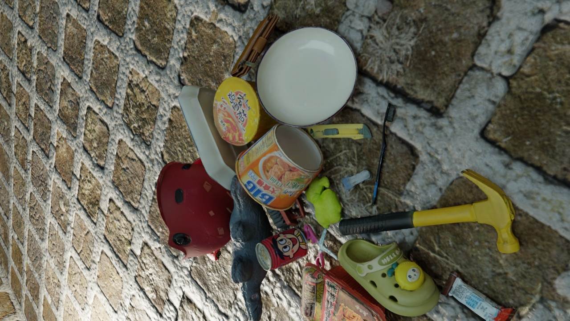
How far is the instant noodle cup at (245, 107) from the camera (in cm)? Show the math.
Endpoints: (222, 82), (256, 140)
Physical size ≈ 14.0 cm
Size in pixels = √((256 − 222)² + (140 − 82)²) = 67 px
Focal length ≈ 410 px
Depth = focal length × physical size / size in pixels = 410 × 14.0 / 67 = 85.7 cm
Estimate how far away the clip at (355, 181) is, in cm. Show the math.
Endpoints: (343, 185), (370, 172)
Physical size ≈ 5.6 cm
Size in pixels = √((370 − 343)² + (185 − 172)²) = 30 px
Depth = focal length × physical size / size in pixels = 410 × 5.6 / 30 = 76.5 cm
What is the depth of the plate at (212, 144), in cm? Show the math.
Endpoints: (183, 86), (235, 175)
Physical size ≈ 22.8 cm
Size in pixels = √((235 − 183)² + (175 − 86)²) = 103 px
Depth = focal length × physical size / size in pixels = 410 × 22.8 / 103 = 90.8 cm
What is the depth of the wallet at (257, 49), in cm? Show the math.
Endpoints: (274, 14), (237, 77)
Physical size ≈ 14.4 cm
Size in pixels = √((274 − 237)² + (77 − 14)²) = 73 px
Depth = focal length × physical size / size in pixels = 410 × 14.4 / 73 = 80.9 cm
